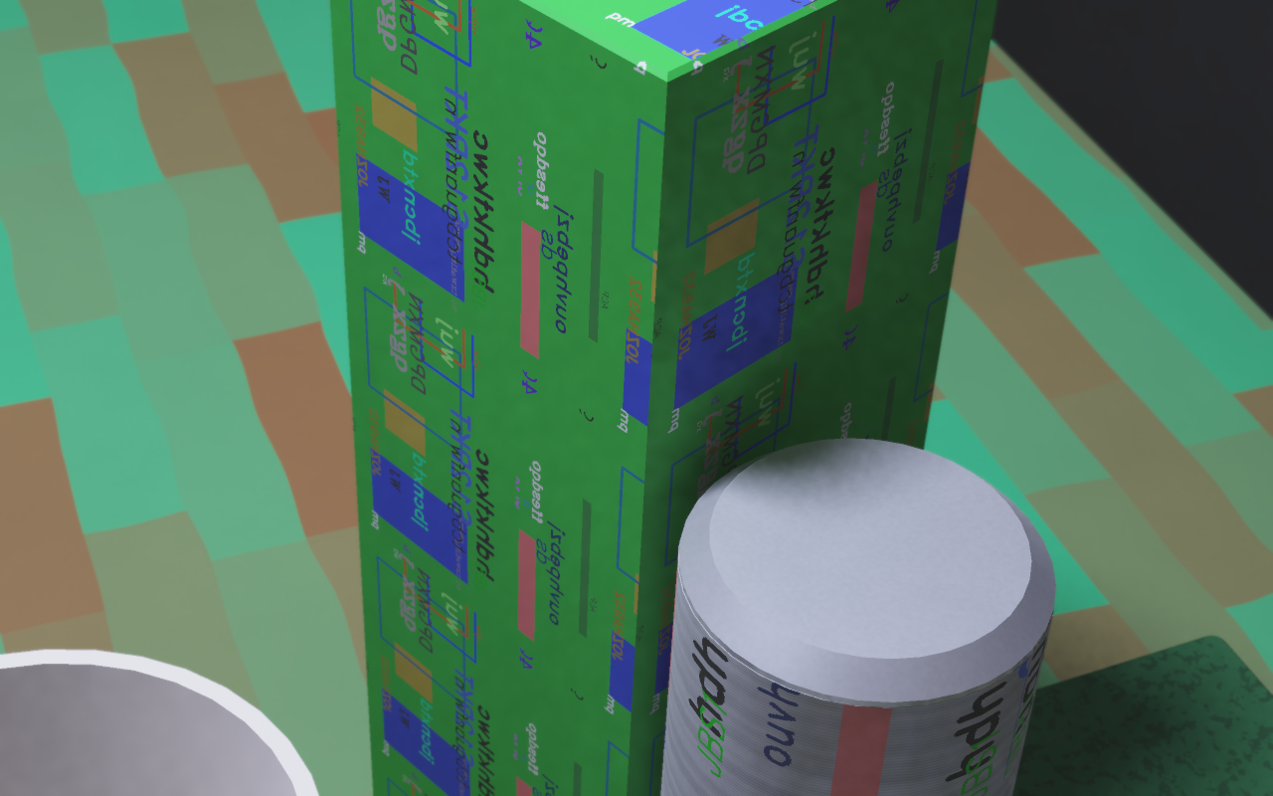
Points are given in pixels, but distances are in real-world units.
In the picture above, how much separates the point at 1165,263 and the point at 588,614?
301mm

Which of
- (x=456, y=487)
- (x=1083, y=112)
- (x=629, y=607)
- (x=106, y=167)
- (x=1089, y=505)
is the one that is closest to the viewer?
(x=629, y=607)

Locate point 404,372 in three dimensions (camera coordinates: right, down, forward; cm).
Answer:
(-3.8, -0.4, 35.2)

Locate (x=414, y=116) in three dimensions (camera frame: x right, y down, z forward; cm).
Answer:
(-3.3, -4.1, 31.8)

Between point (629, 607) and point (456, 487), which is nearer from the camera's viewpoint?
point (629, 607)

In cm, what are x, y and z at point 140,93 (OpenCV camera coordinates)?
(-14.6, -9.0, 63.9)

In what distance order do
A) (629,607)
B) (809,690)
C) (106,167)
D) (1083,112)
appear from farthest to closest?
(1083,112) > (106,167) > (629,607) > (809,690)

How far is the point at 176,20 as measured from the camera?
673 mm

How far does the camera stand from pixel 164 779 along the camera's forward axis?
1.132ft

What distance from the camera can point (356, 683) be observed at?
0.459 m

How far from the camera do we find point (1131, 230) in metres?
0.604

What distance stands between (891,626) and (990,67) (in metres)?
0.411

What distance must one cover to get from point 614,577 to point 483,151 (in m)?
0.069

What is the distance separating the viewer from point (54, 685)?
0.338 meters

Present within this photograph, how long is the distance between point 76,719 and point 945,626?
141mm

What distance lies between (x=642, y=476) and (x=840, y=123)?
0.058 metres

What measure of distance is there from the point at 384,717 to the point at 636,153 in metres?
0.167

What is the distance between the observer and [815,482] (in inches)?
12.26

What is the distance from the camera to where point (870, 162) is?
1.041ft

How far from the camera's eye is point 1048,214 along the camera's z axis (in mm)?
609

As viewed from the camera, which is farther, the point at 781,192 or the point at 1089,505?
the point at 1089,505

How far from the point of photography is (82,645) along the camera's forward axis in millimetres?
465
